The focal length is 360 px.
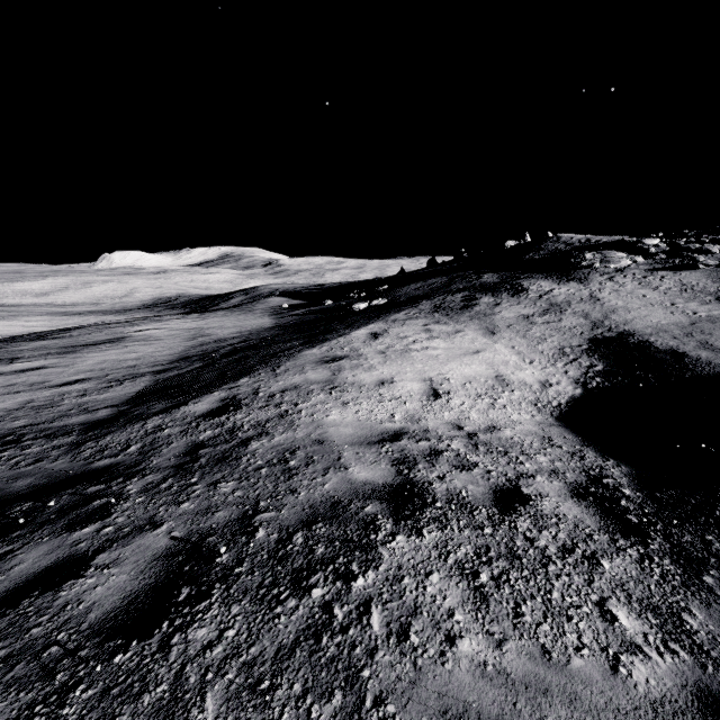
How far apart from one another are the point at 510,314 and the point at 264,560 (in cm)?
1366

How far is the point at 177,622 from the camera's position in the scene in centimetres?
230

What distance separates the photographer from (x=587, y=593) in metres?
2.54

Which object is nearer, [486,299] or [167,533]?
[167,533]

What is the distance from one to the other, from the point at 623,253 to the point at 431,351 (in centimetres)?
1966

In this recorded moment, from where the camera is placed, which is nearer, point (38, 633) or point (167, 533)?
point (38, 633)

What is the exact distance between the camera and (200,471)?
4367mm

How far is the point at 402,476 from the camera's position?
13.4ft

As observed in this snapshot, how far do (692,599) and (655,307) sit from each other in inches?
599

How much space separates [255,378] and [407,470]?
470 centimetres

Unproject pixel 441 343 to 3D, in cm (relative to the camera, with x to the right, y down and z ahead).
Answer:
(248, -50, 1095)

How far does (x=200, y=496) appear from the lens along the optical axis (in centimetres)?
380

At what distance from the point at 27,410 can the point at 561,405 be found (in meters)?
11.4

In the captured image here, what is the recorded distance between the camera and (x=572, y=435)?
619cm

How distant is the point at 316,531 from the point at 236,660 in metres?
1.14

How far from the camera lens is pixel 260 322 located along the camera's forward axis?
2095 centimetres

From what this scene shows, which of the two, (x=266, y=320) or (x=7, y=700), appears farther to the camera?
(x=266, y=320)

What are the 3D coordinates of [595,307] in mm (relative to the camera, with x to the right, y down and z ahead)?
(9483, -2105, 14484)

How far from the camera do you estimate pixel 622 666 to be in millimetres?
2006

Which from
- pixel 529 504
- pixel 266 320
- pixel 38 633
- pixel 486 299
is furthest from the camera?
pixel 266 320

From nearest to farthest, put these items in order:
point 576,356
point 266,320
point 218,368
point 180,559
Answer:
point 180,559
point 218,368
point 576,356
point 266,320

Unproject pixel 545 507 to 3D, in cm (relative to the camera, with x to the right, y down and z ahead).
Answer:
(189, 151, 367)

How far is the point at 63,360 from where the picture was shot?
12.0 m
